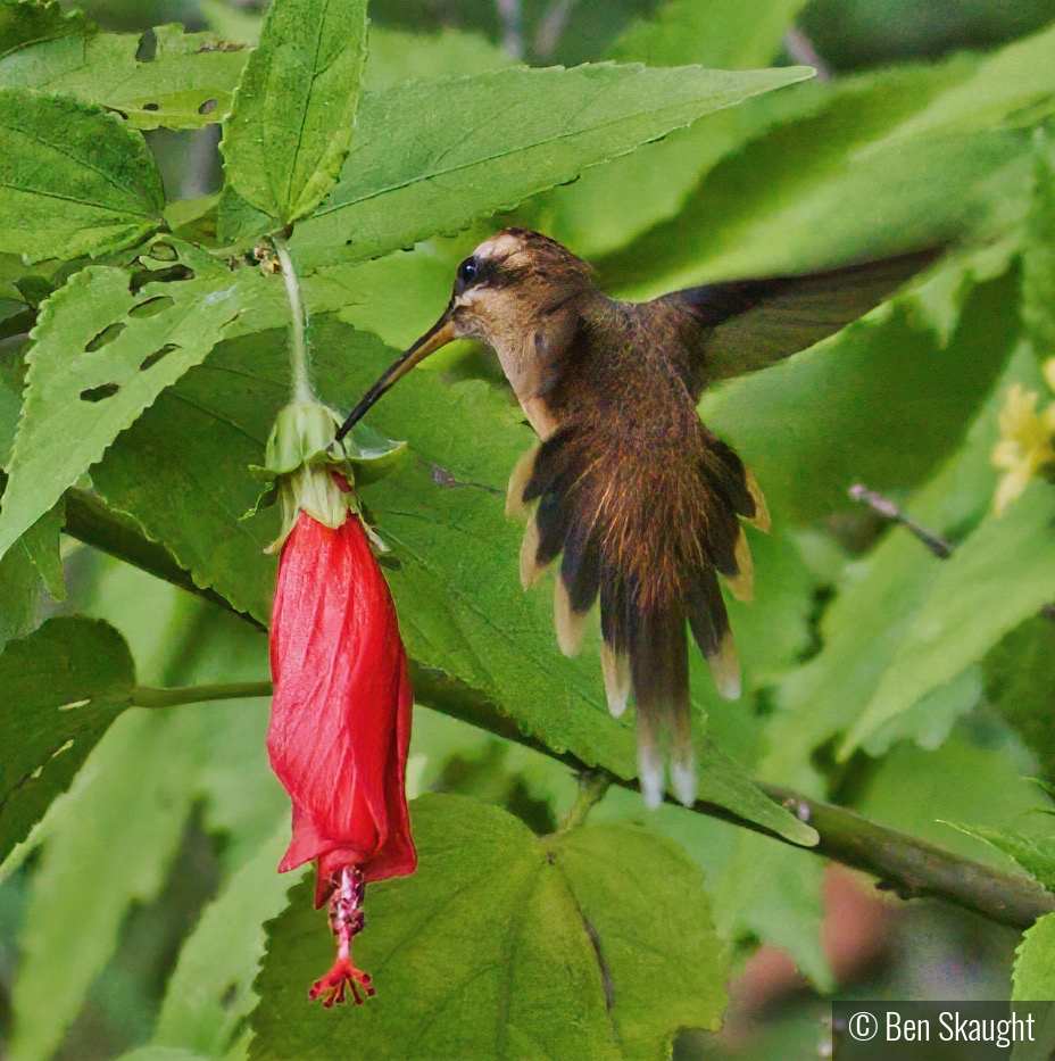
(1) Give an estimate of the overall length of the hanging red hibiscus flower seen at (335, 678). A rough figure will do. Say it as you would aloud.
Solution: Four inches
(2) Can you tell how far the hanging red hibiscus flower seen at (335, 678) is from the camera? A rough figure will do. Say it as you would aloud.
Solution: Ten inches
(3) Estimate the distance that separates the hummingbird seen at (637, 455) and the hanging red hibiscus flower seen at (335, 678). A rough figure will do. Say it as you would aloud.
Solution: Two inches
